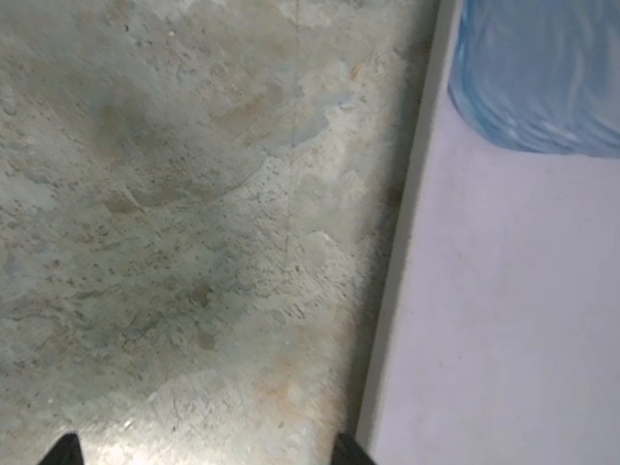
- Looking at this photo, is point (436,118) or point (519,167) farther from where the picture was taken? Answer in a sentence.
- I'd go with point (519,167).
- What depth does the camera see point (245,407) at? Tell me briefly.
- About 131 millimetres from the camera.
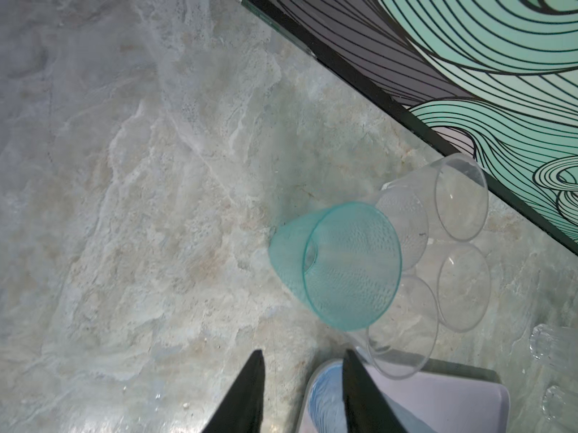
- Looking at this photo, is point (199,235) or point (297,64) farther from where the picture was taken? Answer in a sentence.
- I'd go with point (297,64).
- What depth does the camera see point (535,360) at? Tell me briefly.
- About 426 millimetres from the camera.
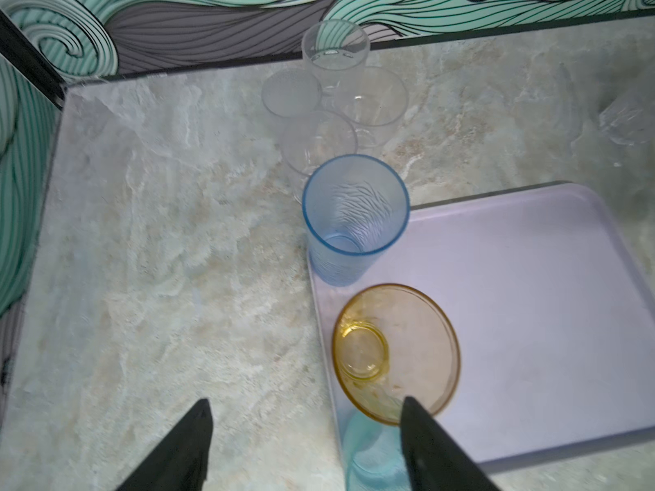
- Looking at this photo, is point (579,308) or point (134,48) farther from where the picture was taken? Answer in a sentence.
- I'd go with point (134,48).
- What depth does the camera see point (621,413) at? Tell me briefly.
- About 310 millimetres from the camera.
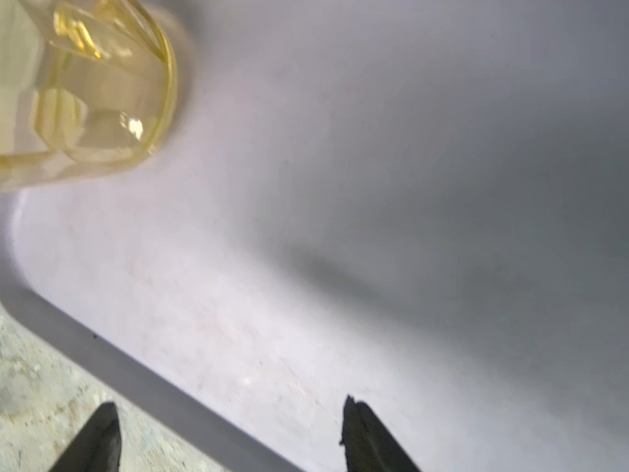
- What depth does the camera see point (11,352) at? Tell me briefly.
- About 176 millimetres from the camera.
